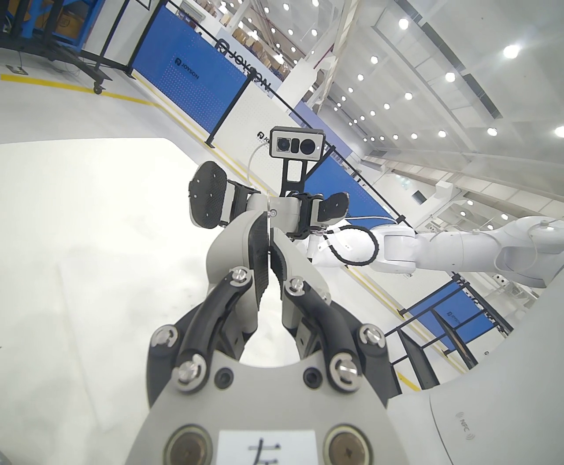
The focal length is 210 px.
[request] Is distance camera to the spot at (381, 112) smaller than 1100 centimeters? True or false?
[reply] True
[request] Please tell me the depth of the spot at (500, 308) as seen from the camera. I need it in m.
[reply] In this image, the depth of the spot at (500, 308) is roughly 3.905 meters.
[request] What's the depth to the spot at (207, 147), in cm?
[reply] From where the picture was taken, the spot at (207, 147) is about 315.6 centimeters away.
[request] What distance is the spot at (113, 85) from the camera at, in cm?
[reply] The camera sees the spot at (113, 85) at a depth of 229.7 centimeters.
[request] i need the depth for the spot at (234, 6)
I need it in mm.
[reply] The estimated depth of the spot at (234, 6) from the camera is 4925 millimeters.
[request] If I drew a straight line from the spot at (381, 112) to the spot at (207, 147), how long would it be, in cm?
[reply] distance from the spot at (381, 112) to the spot at (207, 147) is roughly 559.9 centimeters
